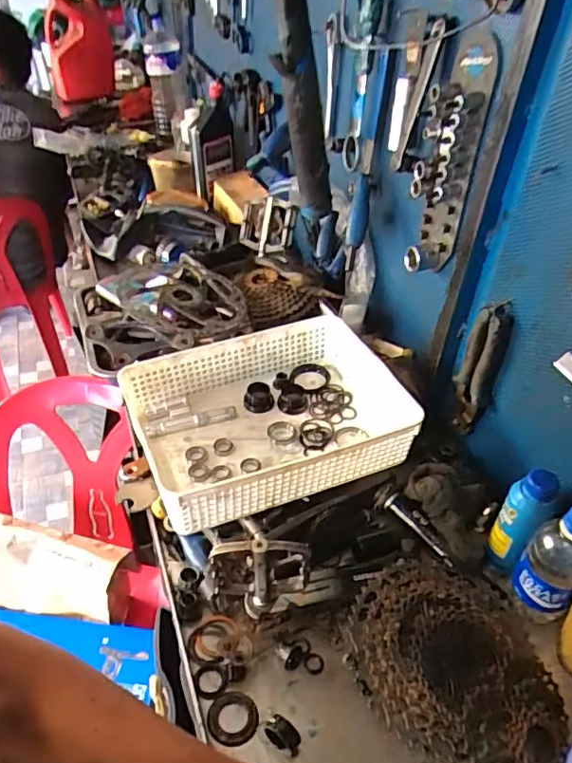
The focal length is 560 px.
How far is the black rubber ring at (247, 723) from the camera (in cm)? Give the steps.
Endpoints: (232, 690), (232, 748)
Real size ≈ 5.6 cm
Size in pixels = 748 - 690 = 58 px
Distance = focal length · real size / size in pixels = 560 · 5.6 / 58 = 54.1 cm
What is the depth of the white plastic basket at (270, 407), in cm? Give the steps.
Endpoints: (156, 491), (421, 404)
Real size ≈ 36.9 cm
Size in pixels = √((421 - 156)² + (491 - 404)²) = 279 px
Distance = focal length · real size / size in pixels = 560 · 36.9 / 279 = 74.1 cm
